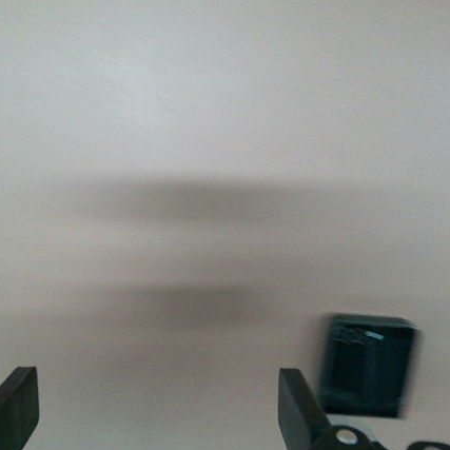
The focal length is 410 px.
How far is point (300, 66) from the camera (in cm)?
28.2
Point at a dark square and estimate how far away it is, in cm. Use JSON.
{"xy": [368, 364], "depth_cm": 31.7}
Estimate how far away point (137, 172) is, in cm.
29.7
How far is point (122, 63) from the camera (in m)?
0.281
